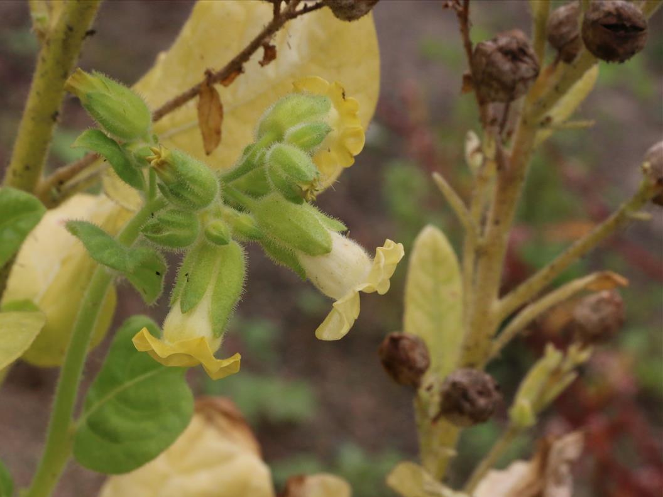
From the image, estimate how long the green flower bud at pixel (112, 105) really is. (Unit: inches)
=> I make the green flower bud at pixel (112, 105) about 0.7 in.
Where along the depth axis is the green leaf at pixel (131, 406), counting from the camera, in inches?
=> The depth is 10.5 in.
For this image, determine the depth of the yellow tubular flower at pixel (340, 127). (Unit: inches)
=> Depth: 9.3 in.
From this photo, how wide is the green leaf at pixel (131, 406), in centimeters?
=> Somewhere near 2.1 cm.
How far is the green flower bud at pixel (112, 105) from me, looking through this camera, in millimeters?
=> Around 227 mm.
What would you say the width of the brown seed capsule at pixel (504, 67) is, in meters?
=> My estimate is 0.012 m.
